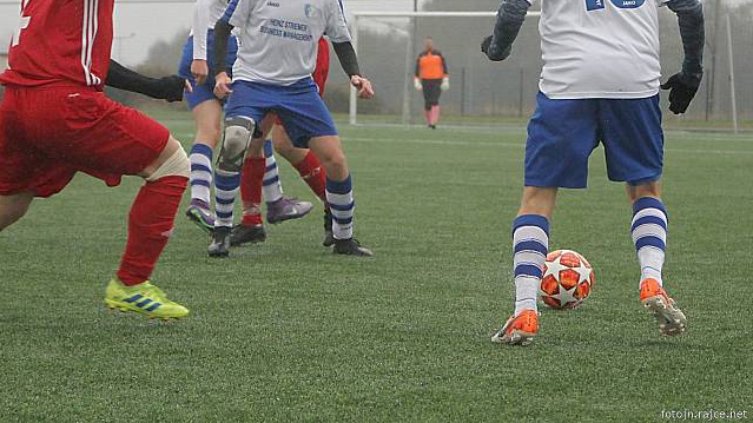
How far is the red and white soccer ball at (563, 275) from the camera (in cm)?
995.3
